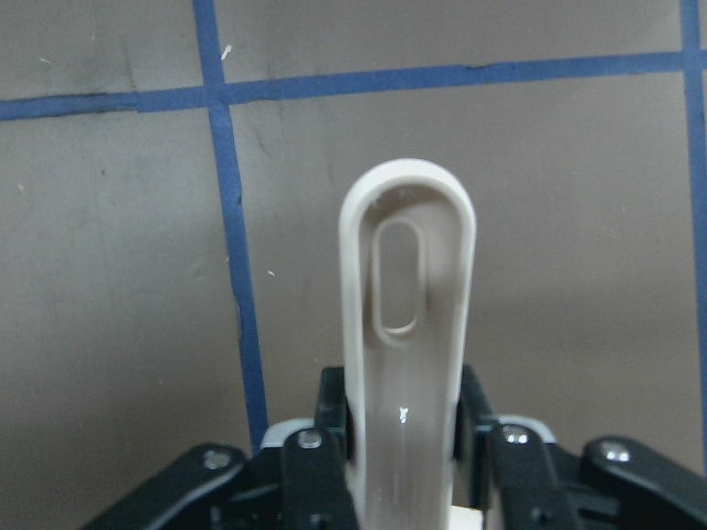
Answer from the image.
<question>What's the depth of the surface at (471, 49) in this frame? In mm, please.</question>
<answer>252 millimetres</answer>
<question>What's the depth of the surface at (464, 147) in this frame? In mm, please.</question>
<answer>255 millimetres</answer>
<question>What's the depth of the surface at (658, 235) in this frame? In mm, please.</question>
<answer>265 millimetres</answer>
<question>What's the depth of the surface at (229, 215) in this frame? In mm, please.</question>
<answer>250 millimetres</answer>
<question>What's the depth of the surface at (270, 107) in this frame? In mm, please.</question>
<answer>248 millimetres</answer>
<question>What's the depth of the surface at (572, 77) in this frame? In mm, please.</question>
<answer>257 millimetres</answer>
